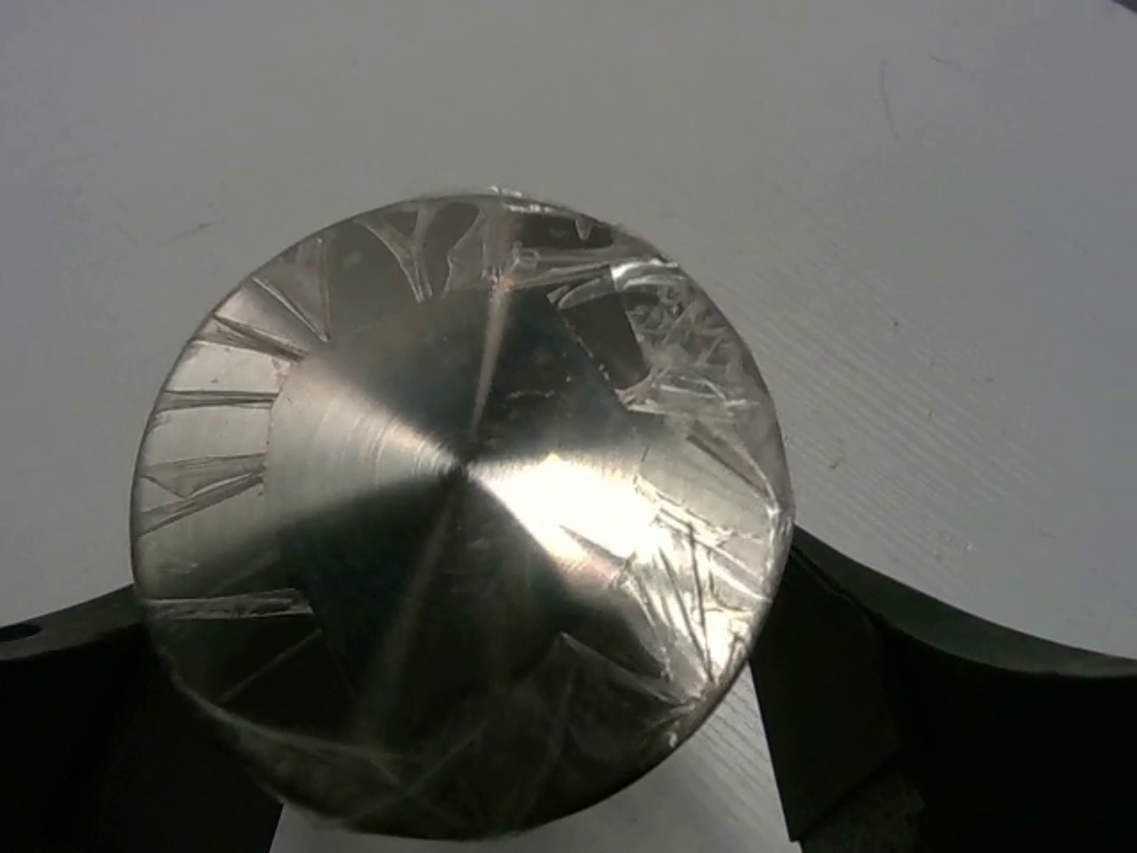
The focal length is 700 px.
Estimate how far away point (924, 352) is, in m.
0.246
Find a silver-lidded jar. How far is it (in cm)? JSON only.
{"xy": [464, 514], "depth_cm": 6.7}
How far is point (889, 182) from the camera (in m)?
0.269
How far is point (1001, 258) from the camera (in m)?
0.259
